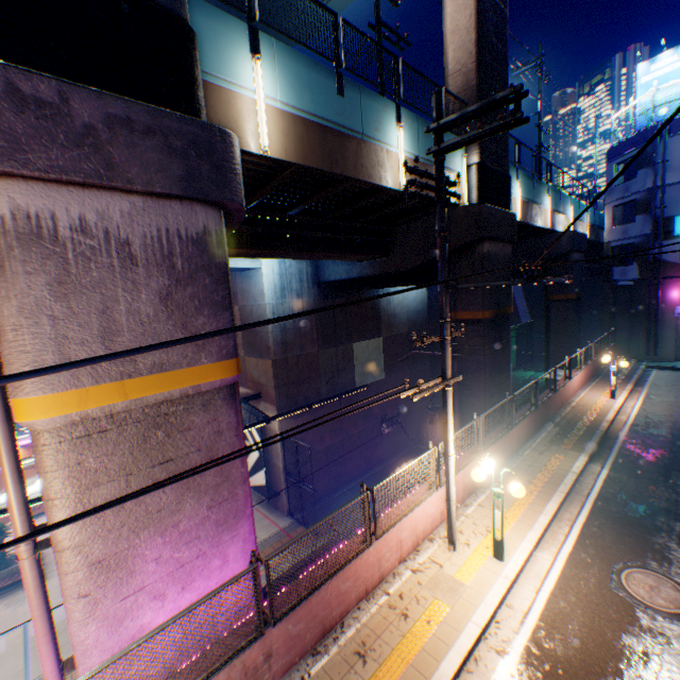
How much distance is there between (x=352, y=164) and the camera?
30.8 ft

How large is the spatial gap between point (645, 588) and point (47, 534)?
87.0 ft

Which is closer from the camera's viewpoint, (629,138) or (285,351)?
(285,351)

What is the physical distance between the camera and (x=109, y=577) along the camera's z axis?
5258 millimetres

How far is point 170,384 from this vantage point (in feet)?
18.6

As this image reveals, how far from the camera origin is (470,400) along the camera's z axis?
1488cm

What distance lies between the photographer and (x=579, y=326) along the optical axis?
25.1 metres

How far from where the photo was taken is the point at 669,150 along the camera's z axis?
72.1 ft

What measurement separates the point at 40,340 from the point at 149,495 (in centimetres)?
289

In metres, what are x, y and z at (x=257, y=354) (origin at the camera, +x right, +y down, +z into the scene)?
(-4.64, 0.81, 19.16)

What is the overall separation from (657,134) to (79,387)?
7.26 m

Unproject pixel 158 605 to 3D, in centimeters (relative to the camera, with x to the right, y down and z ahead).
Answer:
(-307, 450, 577)

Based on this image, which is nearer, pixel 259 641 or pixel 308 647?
pixel 259 641

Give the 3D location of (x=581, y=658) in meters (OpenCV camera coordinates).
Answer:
(4.09, 5.38, 5.75)

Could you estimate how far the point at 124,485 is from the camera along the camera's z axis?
534 centimetres

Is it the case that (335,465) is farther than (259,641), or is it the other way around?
(335,465)

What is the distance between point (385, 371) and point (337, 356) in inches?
196

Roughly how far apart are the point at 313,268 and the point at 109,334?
15438mm

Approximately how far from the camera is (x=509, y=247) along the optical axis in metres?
15.3

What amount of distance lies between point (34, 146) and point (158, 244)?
5.82ft

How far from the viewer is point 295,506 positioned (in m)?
19.7

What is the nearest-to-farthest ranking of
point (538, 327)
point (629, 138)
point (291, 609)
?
point (291, 609)
point (629, 138)
point (538, 327)

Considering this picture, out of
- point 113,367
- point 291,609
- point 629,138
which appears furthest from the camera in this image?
point 629,138
